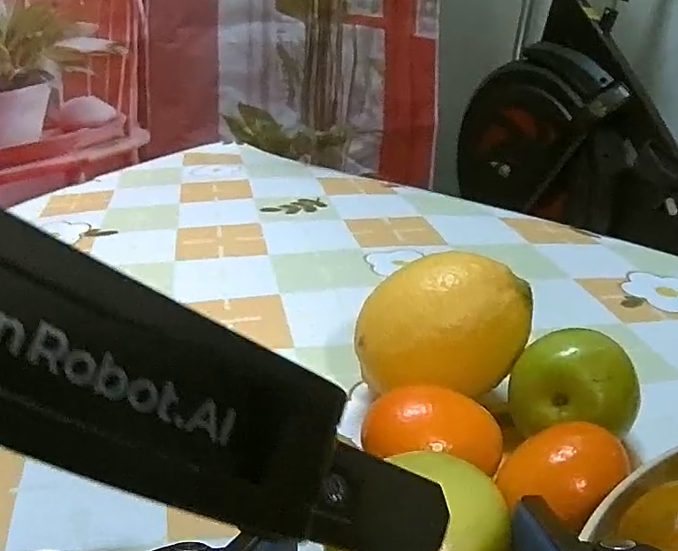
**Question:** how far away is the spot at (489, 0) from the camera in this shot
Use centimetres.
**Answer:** 149.1 centimeters.

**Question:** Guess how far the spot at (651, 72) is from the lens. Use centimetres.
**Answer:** 129.7 centimeters.

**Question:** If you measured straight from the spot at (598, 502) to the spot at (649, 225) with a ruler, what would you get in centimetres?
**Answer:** 104.0 centimeters.

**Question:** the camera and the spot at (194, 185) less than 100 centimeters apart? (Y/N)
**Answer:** Y.

